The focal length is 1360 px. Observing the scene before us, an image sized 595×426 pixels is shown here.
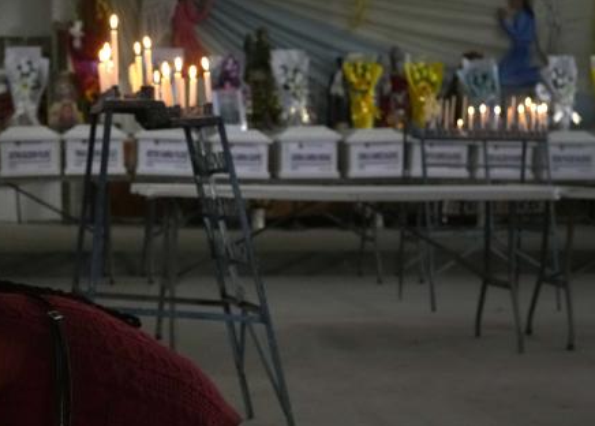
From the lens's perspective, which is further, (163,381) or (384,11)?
(384,11)

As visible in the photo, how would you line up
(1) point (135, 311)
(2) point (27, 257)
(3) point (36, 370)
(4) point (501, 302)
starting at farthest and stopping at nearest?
1. (2) point (27, 257)
2. (4) point (501, 302)
3. (1) point (135, 311)
4. (3) point (36, 370)

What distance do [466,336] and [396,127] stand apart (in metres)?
3.13

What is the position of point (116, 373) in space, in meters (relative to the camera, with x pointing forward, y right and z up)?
(2.57, -0.34, -0.31)

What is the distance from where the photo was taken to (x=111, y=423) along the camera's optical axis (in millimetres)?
2550

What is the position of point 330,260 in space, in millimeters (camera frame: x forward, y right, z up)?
(10257, 249, -354)

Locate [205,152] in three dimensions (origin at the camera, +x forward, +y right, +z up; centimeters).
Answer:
(439, -30, 19)

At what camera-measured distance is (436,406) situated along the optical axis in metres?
5.08

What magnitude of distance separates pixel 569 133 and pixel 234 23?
578 centimetres

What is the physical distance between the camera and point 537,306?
26.3 ft

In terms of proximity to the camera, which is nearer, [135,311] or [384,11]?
[135,311]

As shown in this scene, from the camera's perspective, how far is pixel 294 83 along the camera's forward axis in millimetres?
9412

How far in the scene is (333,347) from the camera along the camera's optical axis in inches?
253

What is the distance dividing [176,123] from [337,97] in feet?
32.3

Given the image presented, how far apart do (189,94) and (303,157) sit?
464cm

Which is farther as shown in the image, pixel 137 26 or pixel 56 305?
pixel 137 26

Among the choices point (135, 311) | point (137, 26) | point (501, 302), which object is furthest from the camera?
point (137, 26)

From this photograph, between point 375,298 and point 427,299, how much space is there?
313mm

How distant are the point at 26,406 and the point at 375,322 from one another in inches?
192

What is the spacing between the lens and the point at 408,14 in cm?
1502

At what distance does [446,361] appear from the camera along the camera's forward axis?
20.0 ft

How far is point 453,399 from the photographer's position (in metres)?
5.22

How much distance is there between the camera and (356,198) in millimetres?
5920
